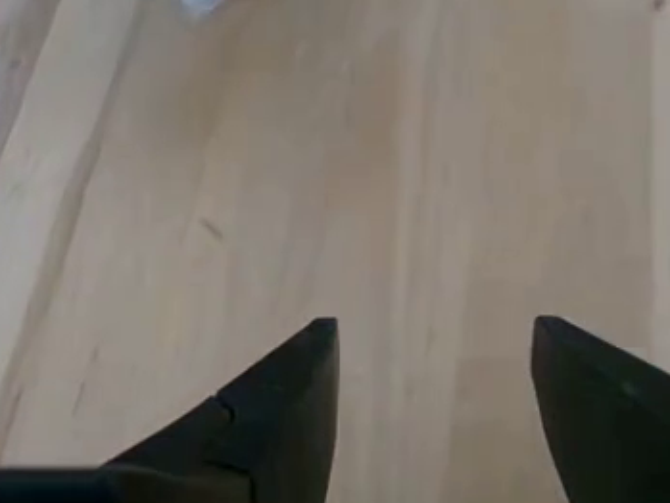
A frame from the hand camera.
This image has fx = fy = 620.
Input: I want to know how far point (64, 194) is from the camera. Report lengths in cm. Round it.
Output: About 23 centimeters from the camera.
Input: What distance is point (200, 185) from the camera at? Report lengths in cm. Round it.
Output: Point (200, 185) sits about 21 centimeters away.
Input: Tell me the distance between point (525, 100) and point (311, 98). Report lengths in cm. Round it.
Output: Best guess: 7 centimeters.
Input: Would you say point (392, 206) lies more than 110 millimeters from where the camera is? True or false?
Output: true
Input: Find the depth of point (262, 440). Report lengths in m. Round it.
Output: Roughly 0.06 meters from the viewpoint.
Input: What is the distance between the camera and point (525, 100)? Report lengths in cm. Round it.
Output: Roughly 18 centimeters.
